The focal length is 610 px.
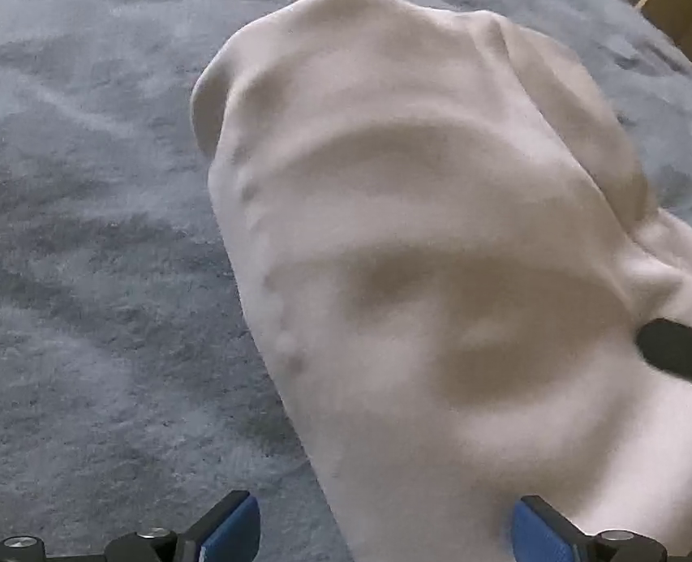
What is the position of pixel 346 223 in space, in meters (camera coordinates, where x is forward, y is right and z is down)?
(0.175, 0.000, -0.017)

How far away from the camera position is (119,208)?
0.239 m

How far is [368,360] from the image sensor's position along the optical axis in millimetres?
165

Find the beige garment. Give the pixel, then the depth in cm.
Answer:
[449,285], 17.3 cm

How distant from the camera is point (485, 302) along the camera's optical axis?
0.175 metres

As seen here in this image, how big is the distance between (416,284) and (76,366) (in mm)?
122

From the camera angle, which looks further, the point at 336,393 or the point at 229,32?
the point at 229,32

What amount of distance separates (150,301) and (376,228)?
98mm

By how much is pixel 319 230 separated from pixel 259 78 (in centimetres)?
5.8

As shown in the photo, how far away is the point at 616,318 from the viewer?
0.195 m

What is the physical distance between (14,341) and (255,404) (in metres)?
0.093

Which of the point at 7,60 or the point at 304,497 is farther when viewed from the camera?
the point at 7,60

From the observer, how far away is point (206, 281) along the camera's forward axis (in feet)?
0.769

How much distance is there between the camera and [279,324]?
173mm

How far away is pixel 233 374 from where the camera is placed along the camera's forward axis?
0.218m

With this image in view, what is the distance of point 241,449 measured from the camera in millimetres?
202

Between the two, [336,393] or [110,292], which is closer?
[336,393]

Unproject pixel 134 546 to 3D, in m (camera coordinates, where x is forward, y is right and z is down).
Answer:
(0.095, -0.038, 0.046)
